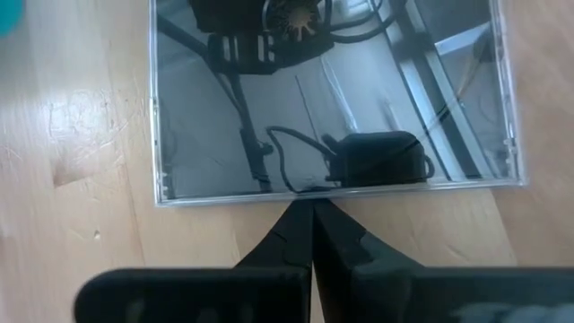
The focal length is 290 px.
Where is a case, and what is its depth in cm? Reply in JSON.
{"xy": [375, 117], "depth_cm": 10.5}
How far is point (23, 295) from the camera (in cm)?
13.8
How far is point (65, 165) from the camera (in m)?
0.138
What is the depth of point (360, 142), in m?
0.105
